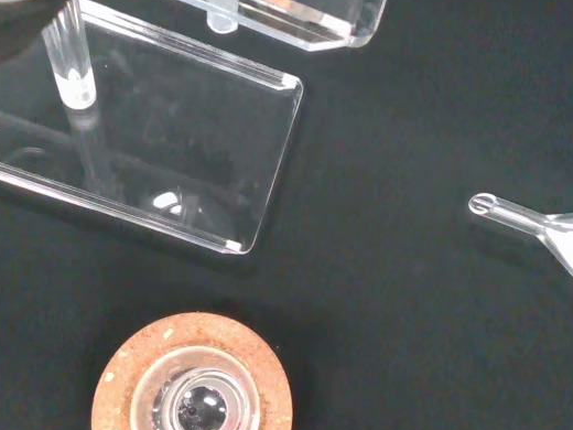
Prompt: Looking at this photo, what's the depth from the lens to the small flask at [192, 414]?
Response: approx. 255 millimeters

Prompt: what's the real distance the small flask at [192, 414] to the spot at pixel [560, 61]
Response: approx. 271 millimeters

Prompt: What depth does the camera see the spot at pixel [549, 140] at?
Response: approx. 357 millimeters

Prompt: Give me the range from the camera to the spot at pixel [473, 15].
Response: approx. 370 millimeters

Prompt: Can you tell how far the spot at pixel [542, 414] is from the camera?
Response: approx. 316 millimeters

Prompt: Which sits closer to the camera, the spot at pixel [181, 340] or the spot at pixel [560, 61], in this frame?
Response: the spot at pixel [181, 340]

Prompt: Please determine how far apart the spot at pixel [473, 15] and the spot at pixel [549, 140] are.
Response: approx. 79 millimeters

